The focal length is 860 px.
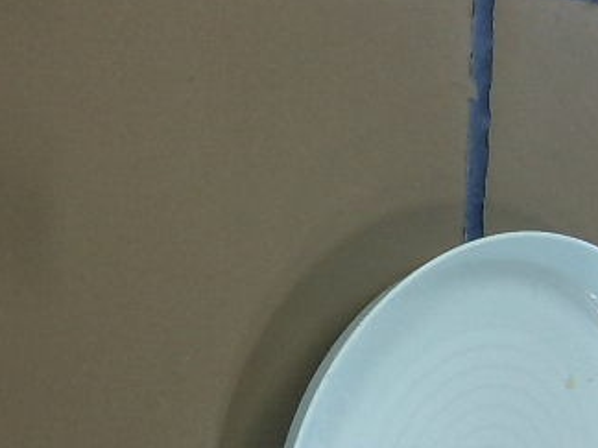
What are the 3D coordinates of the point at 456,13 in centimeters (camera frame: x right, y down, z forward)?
(5.6, -7.4, 29.9)

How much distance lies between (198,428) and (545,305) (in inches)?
5.34

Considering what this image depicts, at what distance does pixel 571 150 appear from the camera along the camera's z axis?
32.7cm

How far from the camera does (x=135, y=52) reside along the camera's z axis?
0.25 meters

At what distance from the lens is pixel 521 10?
1.023ft

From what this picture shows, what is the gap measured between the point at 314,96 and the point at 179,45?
48mm

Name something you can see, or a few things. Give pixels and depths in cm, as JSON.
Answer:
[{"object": "pale bluish-white plate", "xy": [493, 436], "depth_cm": 31.0}]

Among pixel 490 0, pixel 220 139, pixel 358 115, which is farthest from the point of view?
pixel 490 0

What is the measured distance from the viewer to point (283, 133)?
10.63 inches

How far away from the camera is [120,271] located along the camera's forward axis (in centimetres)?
24.8

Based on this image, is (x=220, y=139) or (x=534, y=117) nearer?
(x=220, y=139)

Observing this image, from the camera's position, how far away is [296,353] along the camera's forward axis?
0.28 m

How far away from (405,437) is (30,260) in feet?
0.45

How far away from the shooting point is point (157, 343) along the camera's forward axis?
255 millimetres

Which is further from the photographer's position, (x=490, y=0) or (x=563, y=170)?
(x=563, y=170)

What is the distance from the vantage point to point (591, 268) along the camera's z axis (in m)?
0.31

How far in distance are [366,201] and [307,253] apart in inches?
1.08

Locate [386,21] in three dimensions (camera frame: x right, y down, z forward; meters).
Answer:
(0.029, -0.068, 0.286)
